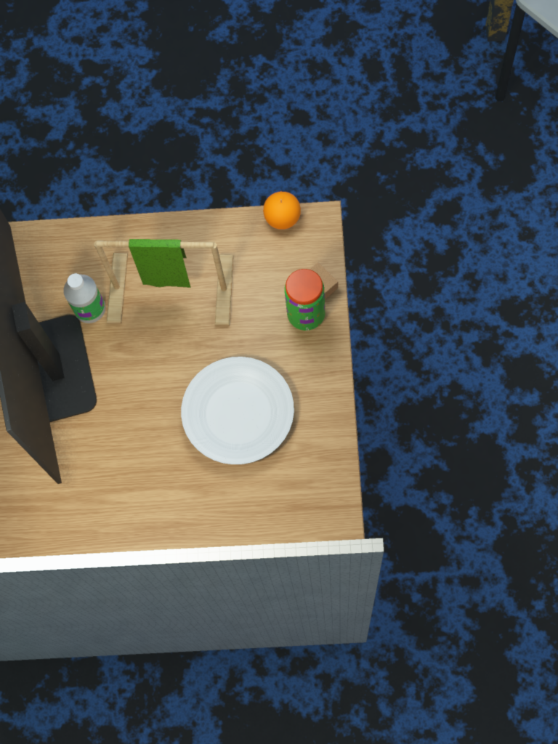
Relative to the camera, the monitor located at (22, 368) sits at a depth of 201 cm.
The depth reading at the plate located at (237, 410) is 226 cm.
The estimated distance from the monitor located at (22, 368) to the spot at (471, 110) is 180 cm.
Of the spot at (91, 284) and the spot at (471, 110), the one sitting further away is the spot at (471, 110).
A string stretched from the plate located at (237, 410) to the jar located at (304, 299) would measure 27 cm.
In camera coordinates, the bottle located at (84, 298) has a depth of 225 cm.
